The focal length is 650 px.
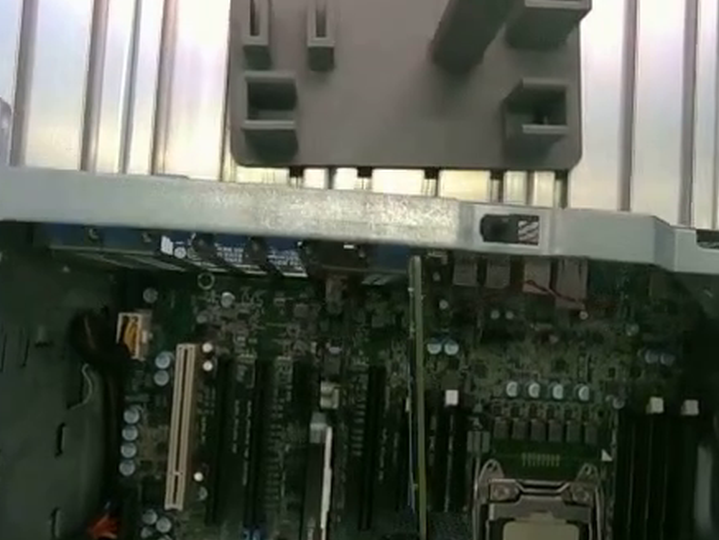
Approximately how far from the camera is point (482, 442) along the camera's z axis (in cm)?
35.7

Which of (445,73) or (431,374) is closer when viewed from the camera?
(431,374)

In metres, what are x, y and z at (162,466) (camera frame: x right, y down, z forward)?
(-0.105, 0.105, 0.346)

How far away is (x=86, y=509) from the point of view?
0.319 metres

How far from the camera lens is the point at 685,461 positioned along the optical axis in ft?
1.184

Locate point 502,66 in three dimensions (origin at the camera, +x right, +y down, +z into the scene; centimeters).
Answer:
(8.5, -12.1, 38.8)

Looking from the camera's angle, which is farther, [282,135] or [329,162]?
[329,162]

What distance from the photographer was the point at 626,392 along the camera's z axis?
1.189 feet

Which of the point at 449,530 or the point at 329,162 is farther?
the point at 329,162

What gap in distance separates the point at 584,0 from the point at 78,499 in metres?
0.367

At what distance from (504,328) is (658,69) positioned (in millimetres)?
191

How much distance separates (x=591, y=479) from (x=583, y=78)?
0.238m

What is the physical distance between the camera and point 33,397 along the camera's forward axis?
262mm

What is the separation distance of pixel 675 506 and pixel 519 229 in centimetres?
24.1

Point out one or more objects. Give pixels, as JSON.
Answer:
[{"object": "stick", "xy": [420, 430]}]

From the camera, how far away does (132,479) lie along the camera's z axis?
344 mm

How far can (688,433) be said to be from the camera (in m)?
0.361

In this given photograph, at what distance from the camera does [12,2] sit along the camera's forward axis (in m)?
0.382
